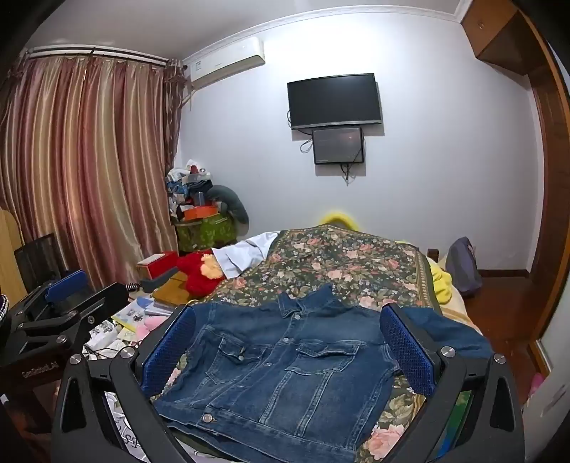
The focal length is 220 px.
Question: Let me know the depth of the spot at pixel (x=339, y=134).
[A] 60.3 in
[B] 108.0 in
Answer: [A] 60.3 in

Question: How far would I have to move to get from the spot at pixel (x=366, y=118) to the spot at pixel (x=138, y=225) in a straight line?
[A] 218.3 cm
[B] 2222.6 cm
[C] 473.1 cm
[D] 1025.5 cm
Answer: [A] 218.3 cm

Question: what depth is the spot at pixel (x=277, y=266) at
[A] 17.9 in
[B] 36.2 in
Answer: [B] 36.2 in

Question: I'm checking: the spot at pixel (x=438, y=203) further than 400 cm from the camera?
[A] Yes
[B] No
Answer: [B] No

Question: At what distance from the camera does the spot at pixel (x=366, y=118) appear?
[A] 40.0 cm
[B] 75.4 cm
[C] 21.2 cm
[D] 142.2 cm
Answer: [D] 142.2 cm

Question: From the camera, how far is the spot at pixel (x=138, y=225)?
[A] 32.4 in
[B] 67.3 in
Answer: [B] 67.3 in

